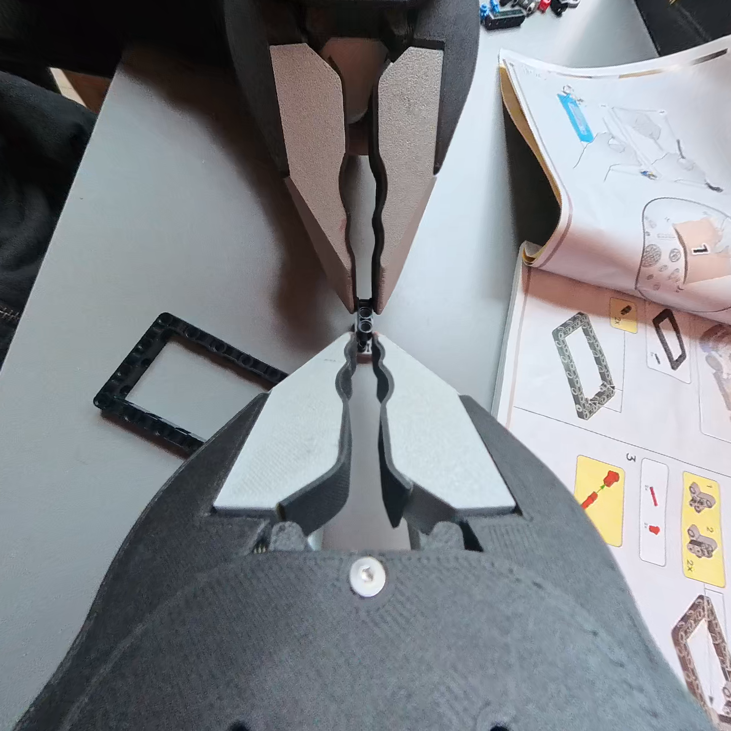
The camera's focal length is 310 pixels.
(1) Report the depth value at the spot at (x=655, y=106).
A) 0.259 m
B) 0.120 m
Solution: A
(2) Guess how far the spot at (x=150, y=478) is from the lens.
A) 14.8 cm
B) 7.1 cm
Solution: A
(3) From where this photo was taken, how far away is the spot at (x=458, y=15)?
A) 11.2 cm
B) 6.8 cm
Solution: A
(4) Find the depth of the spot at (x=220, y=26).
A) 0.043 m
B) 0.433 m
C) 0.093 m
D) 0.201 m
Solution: D
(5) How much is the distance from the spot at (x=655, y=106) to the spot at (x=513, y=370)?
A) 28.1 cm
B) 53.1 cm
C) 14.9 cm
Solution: A
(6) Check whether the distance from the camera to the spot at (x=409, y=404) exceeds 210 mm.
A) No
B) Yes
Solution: A
